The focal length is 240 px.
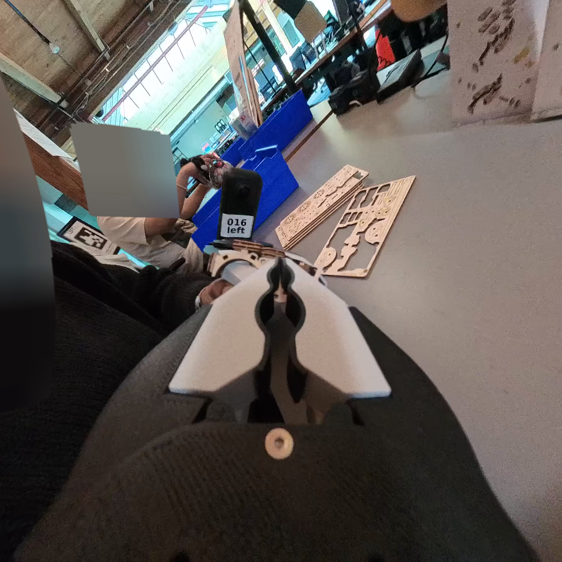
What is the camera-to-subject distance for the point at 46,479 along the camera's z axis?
0.15 m

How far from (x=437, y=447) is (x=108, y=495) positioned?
0.07 m

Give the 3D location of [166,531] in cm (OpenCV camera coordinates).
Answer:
(-1.9, 4.1, 3.9)

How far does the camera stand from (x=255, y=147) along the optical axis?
896 millimetres

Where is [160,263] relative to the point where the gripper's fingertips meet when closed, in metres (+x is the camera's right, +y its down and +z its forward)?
(-0.585, -0.069, 0.989)

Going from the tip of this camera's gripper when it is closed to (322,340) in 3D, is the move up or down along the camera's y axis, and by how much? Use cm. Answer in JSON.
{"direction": "down", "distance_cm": 3.4}

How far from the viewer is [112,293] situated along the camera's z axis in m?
0.32

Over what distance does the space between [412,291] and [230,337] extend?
7.58 inches

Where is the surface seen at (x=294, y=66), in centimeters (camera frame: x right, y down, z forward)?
(24.3, -382.0, 420.1)

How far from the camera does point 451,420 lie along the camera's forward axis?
5.8 cm

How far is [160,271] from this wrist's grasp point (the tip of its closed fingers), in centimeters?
35.5

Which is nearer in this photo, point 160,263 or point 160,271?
point 160,271

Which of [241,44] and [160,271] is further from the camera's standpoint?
[241,44]

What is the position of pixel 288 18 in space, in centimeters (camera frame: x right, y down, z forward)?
(14.9, -504.9, 454.2)

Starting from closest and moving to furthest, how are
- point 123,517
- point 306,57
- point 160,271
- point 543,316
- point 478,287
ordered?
point 123,517, point 543,316, point 478,287, point 160,271, point 306,57

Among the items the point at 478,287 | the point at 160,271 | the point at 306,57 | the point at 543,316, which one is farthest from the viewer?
the point at 306,57

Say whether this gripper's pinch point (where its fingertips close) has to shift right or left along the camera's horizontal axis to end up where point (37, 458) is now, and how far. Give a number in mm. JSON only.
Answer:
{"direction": "left", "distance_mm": 158}

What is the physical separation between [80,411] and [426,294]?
0.982 feet

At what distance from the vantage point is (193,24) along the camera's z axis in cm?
463.3

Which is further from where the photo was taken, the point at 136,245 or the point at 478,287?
the point at 136,245

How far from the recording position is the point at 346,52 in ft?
6.63

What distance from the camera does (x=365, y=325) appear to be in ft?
0.28

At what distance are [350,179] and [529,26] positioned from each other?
228mm

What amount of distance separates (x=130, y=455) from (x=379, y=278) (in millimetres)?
244

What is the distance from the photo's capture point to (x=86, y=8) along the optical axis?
3.60 metres

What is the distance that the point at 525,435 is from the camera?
0.405ft

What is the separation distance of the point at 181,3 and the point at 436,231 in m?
6.97
